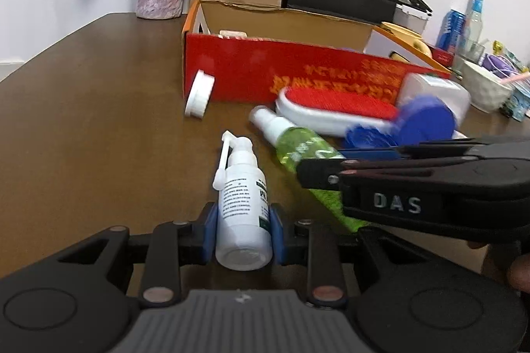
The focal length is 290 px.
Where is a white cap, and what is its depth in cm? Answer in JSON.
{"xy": [199, 96], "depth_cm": 23.5}
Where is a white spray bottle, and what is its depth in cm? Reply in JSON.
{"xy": [242, 238], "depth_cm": 12.0}
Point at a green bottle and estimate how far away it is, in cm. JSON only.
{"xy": [294, 143], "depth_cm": 19.8}
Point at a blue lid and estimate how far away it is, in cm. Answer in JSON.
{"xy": [425, 119], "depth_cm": 21.5}
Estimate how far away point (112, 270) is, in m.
0.07
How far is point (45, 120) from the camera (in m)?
0.23
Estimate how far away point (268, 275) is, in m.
0.14
